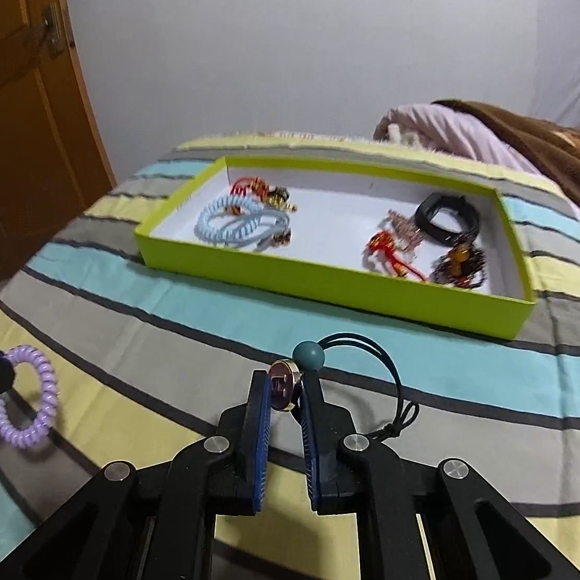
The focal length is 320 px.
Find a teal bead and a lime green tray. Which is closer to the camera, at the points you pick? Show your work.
Teal bead: at (308, 356), depth: about 12.6 cm
Lime green tray: at (343, 188), depth: about 29.4 cm
Compare the depths: 12.6 < 29.4
Answer: teal bead
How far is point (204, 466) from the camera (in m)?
0.069
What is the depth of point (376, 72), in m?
1.039
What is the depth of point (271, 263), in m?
0.191
